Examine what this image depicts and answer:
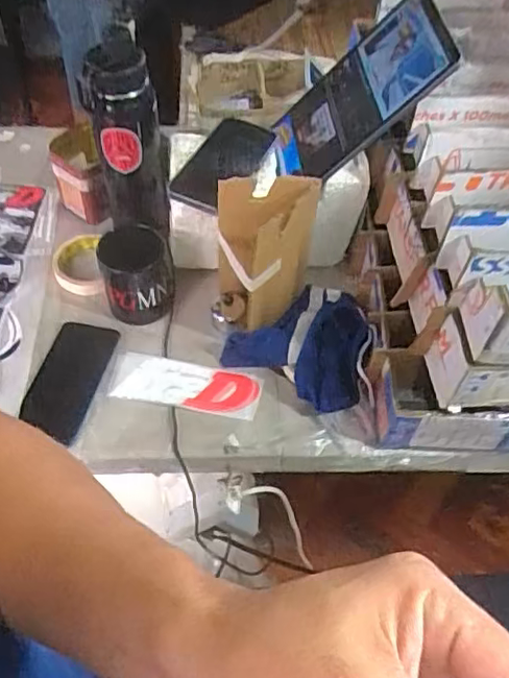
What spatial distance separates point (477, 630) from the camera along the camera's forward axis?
193 millimetres

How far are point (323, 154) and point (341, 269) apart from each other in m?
0.162

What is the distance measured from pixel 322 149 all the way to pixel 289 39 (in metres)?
0.795

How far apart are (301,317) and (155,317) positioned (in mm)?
190

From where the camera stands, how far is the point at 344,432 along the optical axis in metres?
0.724

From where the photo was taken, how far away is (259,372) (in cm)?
77.7

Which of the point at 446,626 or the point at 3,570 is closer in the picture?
the point at 446,626

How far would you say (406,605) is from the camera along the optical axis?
0.198m

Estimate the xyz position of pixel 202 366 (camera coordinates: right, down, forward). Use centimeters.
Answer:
(-6.6, 3.6, 78.7)

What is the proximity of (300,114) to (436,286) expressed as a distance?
347 mm

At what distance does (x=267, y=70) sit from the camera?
103.9 centimetres

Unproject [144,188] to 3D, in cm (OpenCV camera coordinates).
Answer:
(-15.4, -20.9, 87.9)

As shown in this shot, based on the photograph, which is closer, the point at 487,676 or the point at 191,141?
the point at 487,676

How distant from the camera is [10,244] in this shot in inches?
35.99

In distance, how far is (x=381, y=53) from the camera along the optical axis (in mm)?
780

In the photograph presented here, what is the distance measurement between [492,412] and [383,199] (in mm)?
305

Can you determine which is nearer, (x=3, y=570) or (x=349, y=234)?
(x=3, y=570)

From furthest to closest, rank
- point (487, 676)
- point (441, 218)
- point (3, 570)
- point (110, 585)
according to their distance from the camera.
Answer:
point (441, 218)
point (3, 570)
point (110, 585)
point (487, 676)

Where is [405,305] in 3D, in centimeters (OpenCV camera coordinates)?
(17.4, -3.8, 73.2)

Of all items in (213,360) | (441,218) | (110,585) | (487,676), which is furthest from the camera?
(213,360)

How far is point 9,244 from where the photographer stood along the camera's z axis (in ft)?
2.998

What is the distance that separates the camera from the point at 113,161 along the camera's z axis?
80.6 cm

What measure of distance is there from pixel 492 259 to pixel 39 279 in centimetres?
58.3
